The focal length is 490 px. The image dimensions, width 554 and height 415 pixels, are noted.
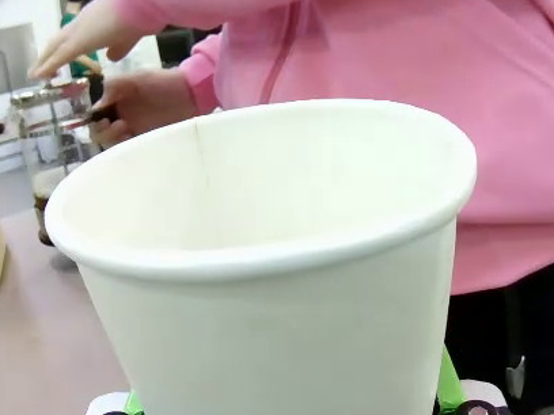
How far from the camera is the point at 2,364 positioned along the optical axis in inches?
14.02

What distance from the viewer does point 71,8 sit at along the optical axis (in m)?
3.794

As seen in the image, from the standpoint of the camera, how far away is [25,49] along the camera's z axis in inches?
212.04

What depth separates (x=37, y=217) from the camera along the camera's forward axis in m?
0.671
